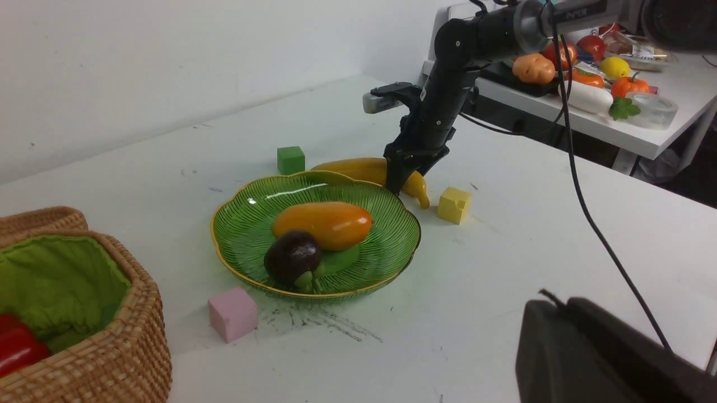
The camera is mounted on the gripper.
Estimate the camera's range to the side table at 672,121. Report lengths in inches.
41.1in
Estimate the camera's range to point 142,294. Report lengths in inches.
15.0in
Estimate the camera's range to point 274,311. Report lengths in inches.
20.8in
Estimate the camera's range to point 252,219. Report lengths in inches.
25.1in
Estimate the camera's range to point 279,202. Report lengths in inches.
26.2in
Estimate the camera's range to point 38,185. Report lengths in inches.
26.8in
